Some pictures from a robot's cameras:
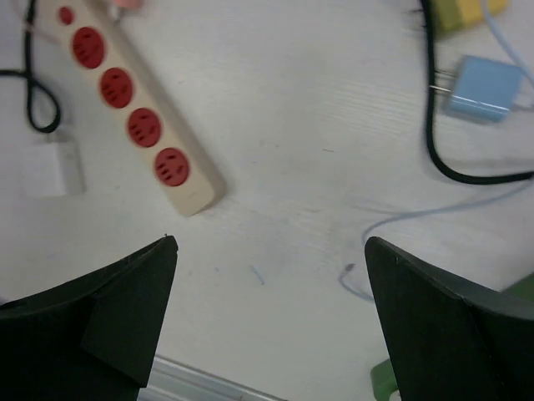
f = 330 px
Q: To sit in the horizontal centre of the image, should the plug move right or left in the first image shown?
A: right
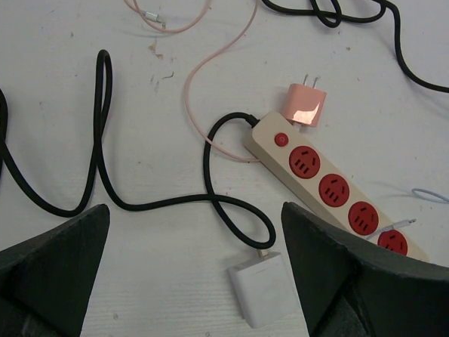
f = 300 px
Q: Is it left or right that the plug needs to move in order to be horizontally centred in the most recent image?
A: left
